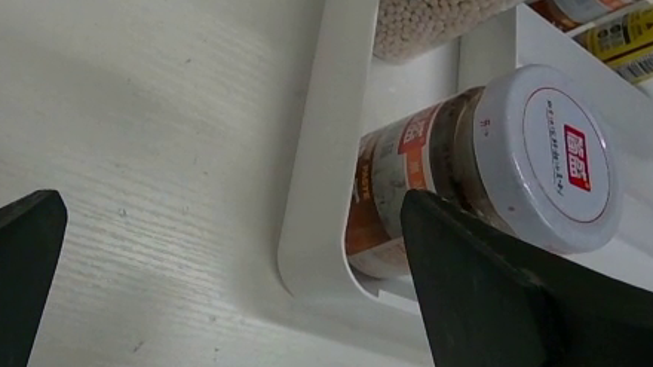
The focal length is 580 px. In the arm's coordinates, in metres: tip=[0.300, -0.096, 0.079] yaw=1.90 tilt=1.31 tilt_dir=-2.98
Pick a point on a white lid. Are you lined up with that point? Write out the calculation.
White lid: at (542, 149)
Going straight down, the gripper lands at: (134, 247)
Error right in the picture ≈ 0.091 m
Error up in the picture ≈ 0.021 m
Picture right, in the arm's axes = (cos(yaw), sin(yaw)) = (cos(1.90), sin(1.90)) = (-0.323, 0.946)
Picture up, in the arm's axes = (-sin(yaw), cos(yaw)) = (-0.946, -0.323)
Move = error right × picture right + error up × picture up = 0.091 × (-0.323, 0.946) + 0.021 × (-0.946, -0.323) = (-0.049, 0.079) m
Goal = tip + move = (0.300, -0.096) + (-0.049, 0.079) = (0.251, -0.017) m
Length of the move = √((-0.049)² + 0.079²) = 0.093 m
Lined up (within 0.02 m)? 0.093 ≥ 0.02, so no
